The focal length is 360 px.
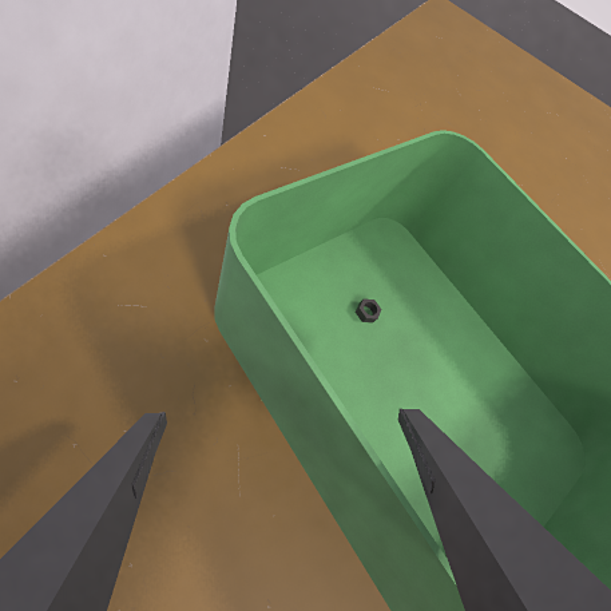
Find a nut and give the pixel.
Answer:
(372,308)

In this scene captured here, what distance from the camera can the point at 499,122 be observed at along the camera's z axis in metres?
0.376

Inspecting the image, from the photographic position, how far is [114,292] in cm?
19.2

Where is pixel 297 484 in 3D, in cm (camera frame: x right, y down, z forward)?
(-0.4, 8.8, 18.1)

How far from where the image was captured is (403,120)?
1.086 feet

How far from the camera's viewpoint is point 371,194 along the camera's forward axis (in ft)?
0.717

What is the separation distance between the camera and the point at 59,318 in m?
0.178

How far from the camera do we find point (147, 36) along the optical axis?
51.5cm

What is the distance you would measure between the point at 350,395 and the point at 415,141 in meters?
0.140

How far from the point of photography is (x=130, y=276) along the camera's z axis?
198 mm

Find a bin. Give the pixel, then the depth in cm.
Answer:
[453,353], 23.7 cm

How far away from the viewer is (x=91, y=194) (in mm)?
627

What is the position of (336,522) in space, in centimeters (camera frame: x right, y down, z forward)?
(1.4, 10.4, 17.9)

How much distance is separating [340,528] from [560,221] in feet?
1.036

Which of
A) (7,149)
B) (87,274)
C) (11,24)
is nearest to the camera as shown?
(87,274)

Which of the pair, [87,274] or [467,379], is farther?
[467,379]

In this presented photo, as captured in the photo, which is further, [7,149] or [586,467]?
[7,149]

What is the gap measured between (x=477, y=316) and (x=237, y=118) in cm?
160.3

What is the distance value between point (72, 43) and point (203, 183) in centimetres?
38.3
